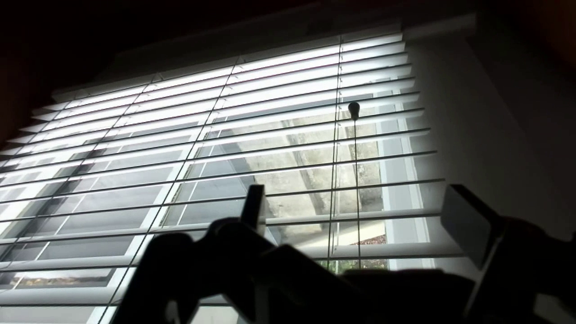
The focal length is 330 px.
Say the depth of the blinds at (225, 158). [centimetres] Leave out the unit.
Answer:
50.1
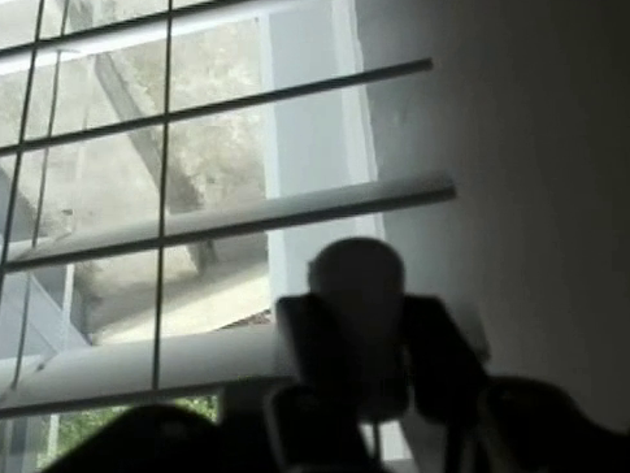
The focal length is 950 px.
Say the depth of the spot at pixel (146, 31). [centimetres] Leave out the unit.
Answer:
31.9
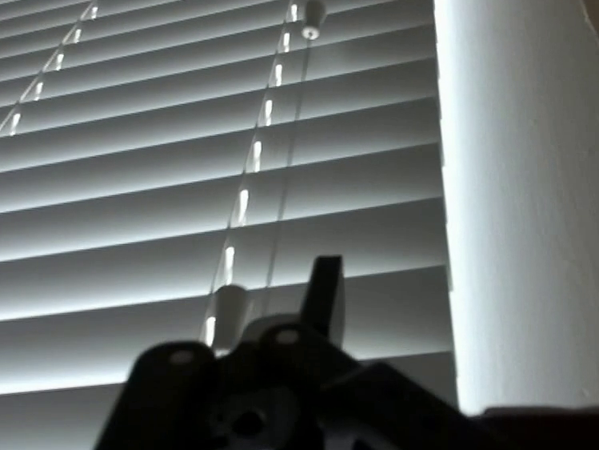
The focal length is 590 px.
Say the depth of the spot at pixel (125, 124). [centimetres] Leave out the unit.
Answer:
46.0
